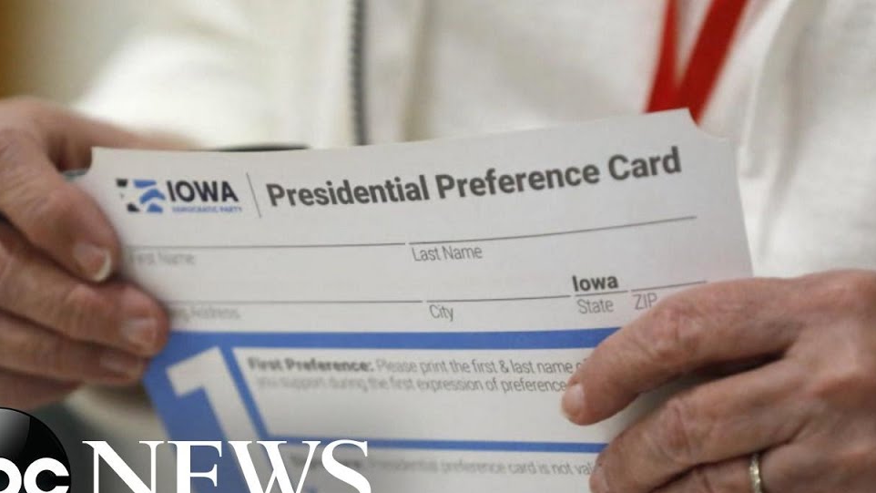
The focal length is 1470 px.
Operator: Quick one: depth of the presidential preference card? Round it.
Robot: about 19 inches
